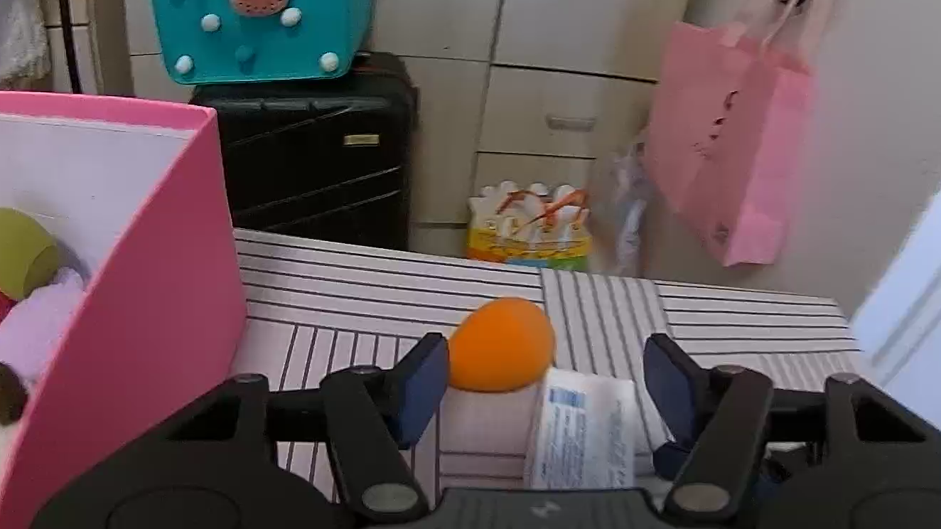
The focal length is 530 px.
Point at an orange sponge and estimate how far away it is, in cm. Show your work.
Location: (502, 354)
Edges: (501, 298), (501, 393)
Size in the image = 393 - 298 = 95 px
True size: about 4.2 cm
Distance = focal length * true size / size in the image = 530 * 4.2 / 95 = 23.4 cm
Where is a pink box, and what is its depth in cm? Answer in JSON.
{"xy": [145, 294], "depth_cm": 12.4}
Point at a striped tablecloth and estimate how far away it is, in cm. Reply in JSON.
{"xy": [713, 315], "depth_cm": 30.9}
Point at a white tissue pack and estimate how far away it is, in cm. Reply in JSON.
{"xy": [583, 436], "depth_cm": 20.0}
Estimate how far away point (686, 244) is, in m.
0.868
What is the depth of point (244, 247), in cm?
26.3
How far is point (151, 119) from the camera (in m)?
0.162
